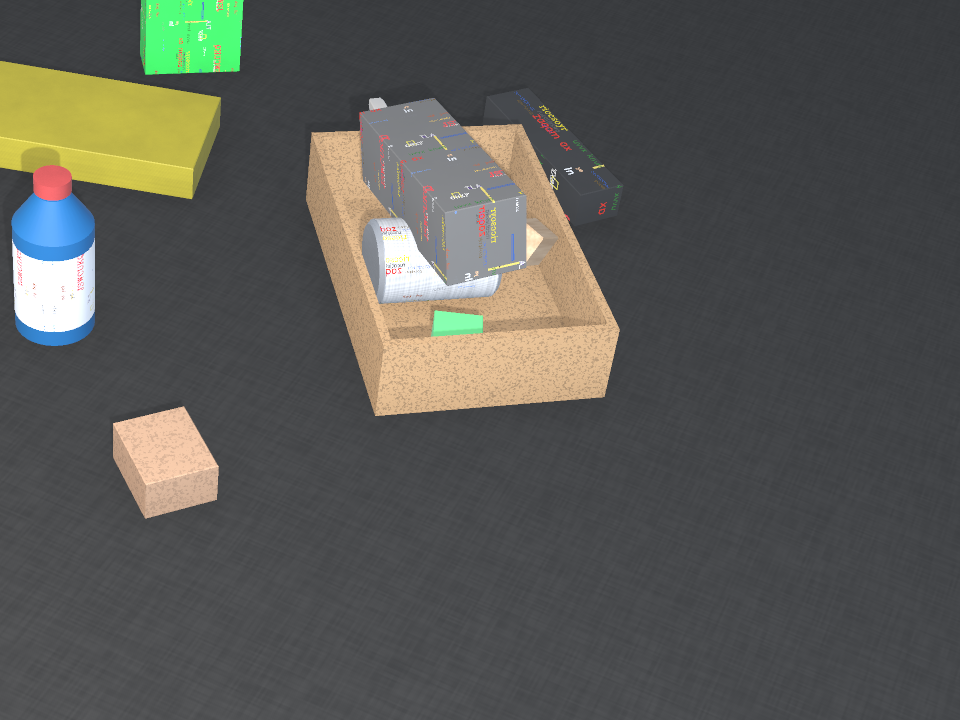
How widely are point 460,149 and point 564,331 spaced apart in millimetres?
193

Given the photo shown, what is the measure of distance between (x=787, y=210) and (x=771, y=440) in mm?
343

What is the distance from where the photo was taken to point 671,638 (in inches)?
56.28

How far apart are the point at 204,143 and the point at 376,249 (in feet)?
0.806

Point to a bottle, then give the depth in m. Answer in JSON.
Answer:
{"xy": [53, 262], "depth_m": 1.532}

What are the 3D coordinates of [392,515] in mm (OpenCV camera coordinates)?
(-68, 121, 1489)

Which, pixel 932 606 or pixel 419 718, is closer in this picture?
pixel 419 718

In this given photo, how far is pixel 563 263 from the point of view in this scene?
1682 mm

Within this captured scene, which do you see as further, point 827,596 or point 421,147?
point 421,147

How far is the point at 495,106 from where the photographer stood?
1.884 meters

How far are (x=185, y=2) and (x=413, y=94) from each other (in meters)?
0.246

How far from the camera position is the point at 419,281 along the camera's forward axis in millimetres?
1644

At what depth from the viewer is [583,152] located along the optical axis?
1.840 meters

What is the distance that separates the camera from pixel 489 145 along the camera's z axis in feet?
5.877

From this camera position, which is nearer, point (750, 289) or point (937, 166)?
point (750, 289)

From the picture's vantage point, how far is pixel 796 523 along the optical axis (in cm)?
154.1

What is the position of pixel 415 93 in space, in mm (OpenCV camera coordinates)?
(-66, -271, 1949)

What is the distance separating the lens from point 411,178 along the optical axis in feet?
5.279
